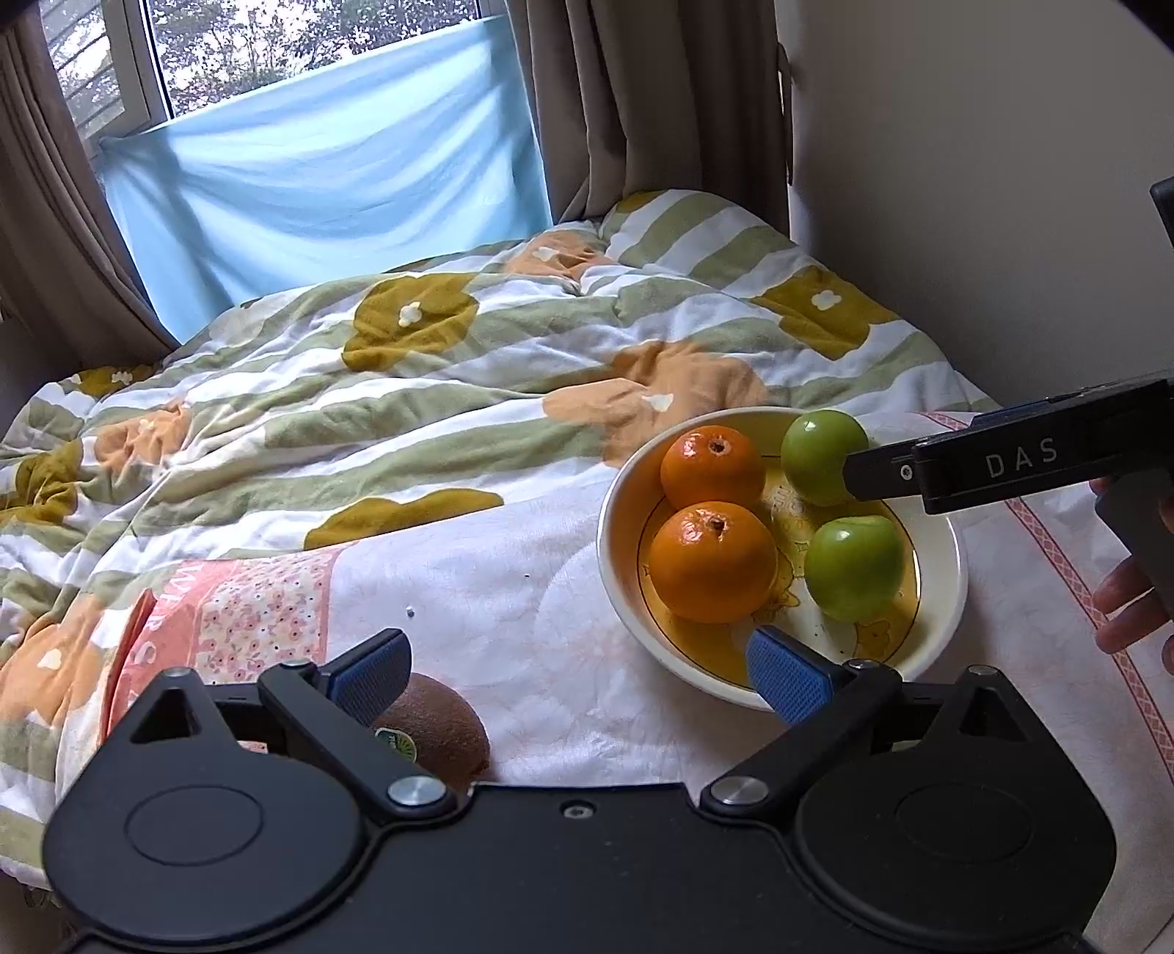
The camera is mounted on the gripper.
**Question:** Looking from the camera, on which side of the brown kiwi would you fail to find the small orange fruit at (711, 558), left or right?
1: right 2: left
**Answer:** 2

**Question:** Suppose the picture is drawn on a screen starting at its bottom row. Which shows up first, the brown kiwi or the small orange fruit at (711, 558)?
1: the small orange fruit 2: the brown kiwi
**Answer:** 2

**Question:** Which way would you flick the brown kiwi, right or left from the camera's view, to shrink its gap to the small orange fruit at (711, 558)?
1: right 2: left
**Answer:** 1

